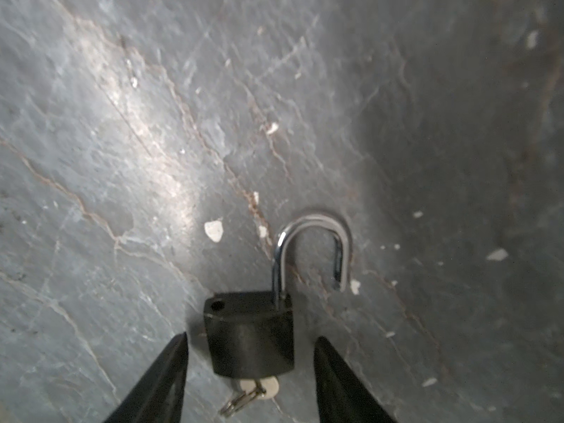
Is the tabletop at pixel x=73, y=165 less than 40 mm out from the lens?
no
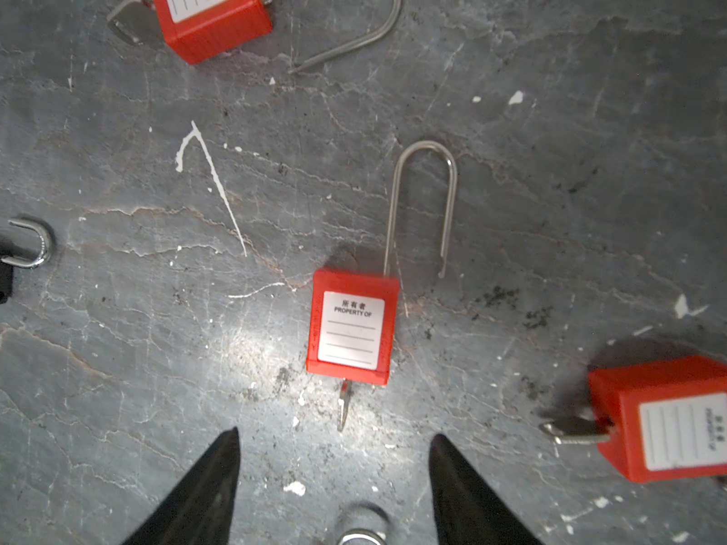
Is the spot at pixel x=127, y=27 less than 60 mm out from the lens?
no
